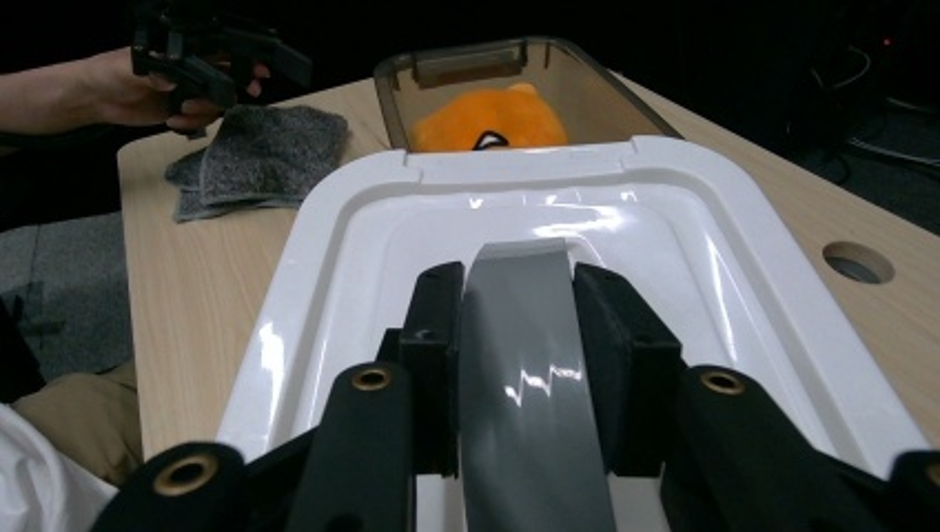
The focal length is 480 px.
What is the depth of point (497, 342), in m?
0.078
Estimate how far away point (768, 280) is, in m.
0.131
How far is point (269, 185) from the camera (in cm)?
45.2
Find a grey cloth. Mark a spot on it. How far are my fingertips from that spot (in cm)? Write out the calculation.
Where the fingertips would meet: pixel (507, 294), depth: about 11.2 cm
Grey cloth: pixel (271, 151), depth: about 47.5 cm
Forward = object depth - fingertip depth = 47.5 - 11.2 = 36.3 cm
Right of the fingertips: about -20.5 cm
Down from the fingertips: about -11.9 cm
Straight-line distance = sqrt(forward^2 + right^2 + down^2) = sqrt(36.3^2 + (-20.5)^2 + (-11.9)^2) = 43.4 cm
